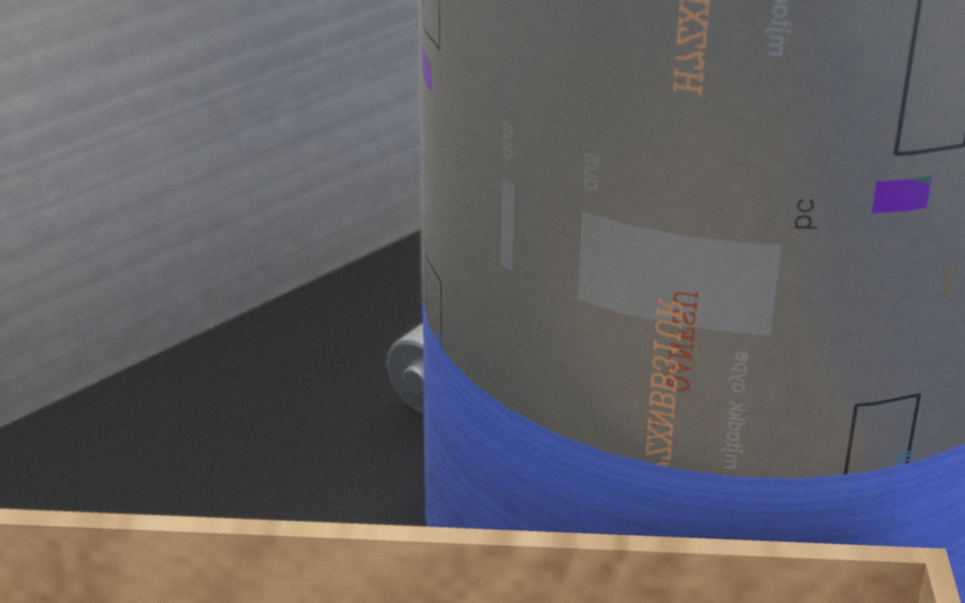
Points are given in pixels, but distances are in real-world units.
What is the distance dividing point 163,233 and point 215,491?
0.162ft

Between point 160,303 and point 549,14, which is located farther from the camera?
point 160,303

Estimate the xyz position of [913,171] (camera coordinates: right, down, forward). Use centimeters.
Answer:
(4.6, -1.4, 17.5)

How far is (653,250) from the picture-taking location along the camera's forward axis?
0.183m

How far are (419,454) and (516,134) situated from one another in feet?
0.298

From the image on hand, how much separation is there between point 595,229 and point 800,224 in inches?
0.90

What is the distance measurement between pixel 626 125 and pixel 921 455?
0.058 meters

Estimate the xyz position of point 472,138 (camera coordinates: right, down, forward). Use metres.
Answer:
(-0.001, -0.019, 0.194)

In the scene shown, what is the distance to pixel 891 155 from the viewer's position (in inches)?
6.85

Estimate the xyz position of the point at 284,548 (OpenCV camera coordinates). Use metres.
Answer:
(-0.023, 0.029, 0.194)

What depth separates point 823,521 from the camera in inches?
7.87

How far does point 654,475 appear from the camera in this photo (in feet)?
0.652

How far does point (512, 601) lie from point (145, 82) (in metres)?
0.115

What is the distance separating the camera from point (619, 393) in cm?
19.5

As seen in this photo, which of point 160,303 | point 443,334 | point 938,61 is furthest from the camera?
point 160,303

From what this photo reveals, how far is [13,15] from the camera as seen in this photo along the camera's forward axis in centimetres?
24.3

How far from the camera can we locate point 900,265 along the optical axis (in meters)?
0.182

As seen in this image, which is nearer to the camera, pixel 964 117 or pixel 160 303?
pixel 964 117

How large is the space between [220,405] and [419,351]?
3.6cm

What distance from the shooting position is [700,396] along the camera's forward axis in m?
0.191

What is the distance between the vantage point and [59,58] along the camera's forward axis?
0.252m

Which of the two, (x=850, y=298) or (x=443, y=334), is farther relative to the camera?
(x=443, y=334)

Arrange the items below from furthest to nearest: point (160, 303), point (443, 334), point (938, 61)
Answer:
point (160, 303)
point (443, 334)
point (938, 61)
